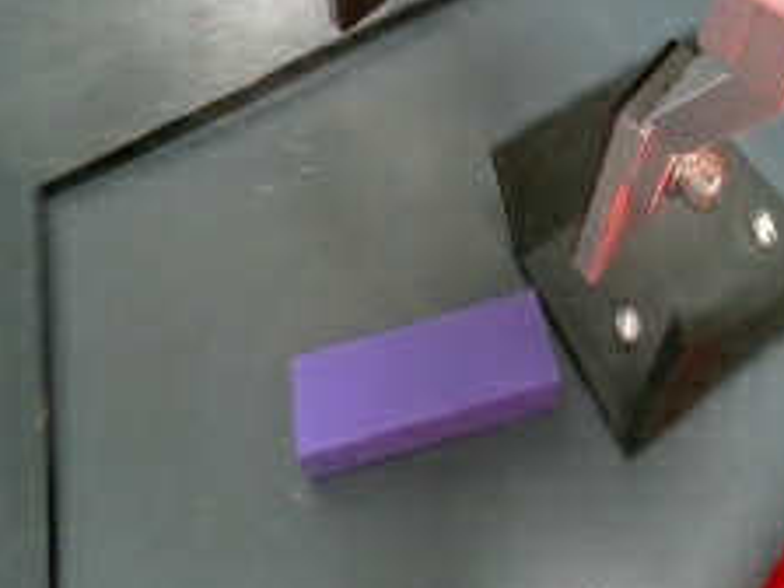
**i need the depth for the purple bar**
210mm

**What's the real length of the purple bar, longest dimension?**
99mm

